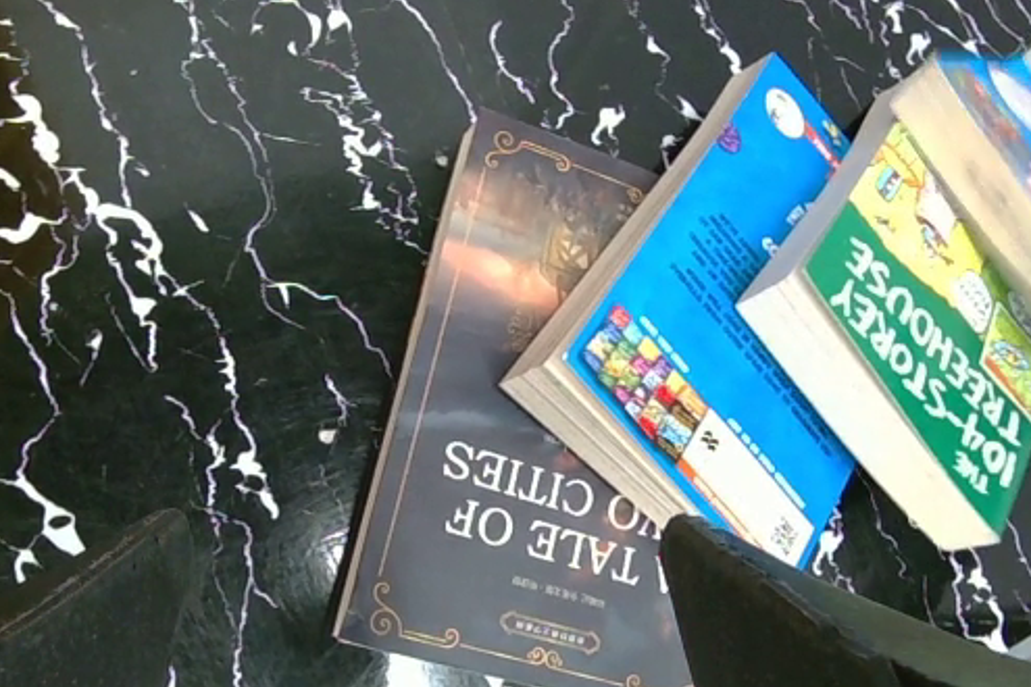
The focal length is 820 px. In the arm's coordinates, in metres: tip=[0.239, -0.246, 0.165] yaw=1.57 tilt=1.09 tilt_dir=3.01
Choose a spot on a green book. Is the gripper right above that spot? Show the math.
Green book: pixel (884, 311)
Where the gripper would land: (332, 572)
Gap right in the image: about 0.189 m
Gap up in the image: about 0.096 m
Image right, in the arm's axes = (cos(yaw), sin(yaw)) = (cos(1.57), sin(1.57)) = (0.001, 1.000)
Image up, in the arm's axes = (-sin(yaw), cos(yaw)) = (-1.000, 0.001)
Move = gap right * image right + gap up * image up = 0.189 * (0.001, 1.000) + 0.096 * (-1.000, 0.001) = (-0.096, 0.189) m
Goal = tip + move = (0.239, -0.246) + (-0.096, 0.189) = (0.143, -0.057) m
Length of the move = sqrt((-0.096)^2 + 0.189^2) = 0.212 m
Lined up (within 0.02 m)? 0.212 >= 0.02, so no
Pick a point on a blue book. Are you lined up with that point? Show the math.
Blue book: pixel (646, 373)
Where the gripper would land: (332, 572)
Gap right in the image: about 0.097 m
Gap up in the image: about 0.067 m
Image right, in the arm's axes = (cos(yaw), sin(yaw)) = (cos(1.57), sin(1.57)) = (0.001, 1.000)
Image up, in the arm's axes = (-sin(yaw), cos(yaw)) = (-1.000, 0.001)
Move = gap right * image right + gap up * image up = 0.097 * (0.001, 1.000) + 0.067 * (-1.000, 0.001) = (-0.067, 0.097) m
Goal = tip + move = (0.239, -0.246) + (-0.067, 0.097) = (0.172, -0.149) m
Length of the move = sqrt((-0.067)^2 + 0.097^2) = 0.118 m
Lined up (within 0.02 m)? 0.118 >= 0.02, so no
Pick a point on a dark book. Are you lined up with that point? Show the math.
Dark book: pixel (498, 563)
Where the gripper would land: (332, 572)
Gap right in the image: about 0.056 m
Gap up in the image: about 0.004 m
Image right, in the arm's axes = (cos(yaw), sin(yaw)) = (cos(1.57), sin(1.57)) = (0.001, 1.000)
Image up, in the arm's axes = (-sin(yaw), cos(yaw)) = (-1.000, 0.001)
Move = gap right * image right + gap up * image up = 0.056 * (0.001, 1.000) + 0.004 * (-1.000, 0.001) = (-0.004, 0.056) m
Goal = tip + move = (0.239, -0.246) + (-0.004, 0.056) = (0.235, -0.190) m
Length of the move = sqrt((-0.004)^2 + 0.056^2) = 0.056 m
Lined up (within 0.02 m)? 0.056 >= 0.02, so no
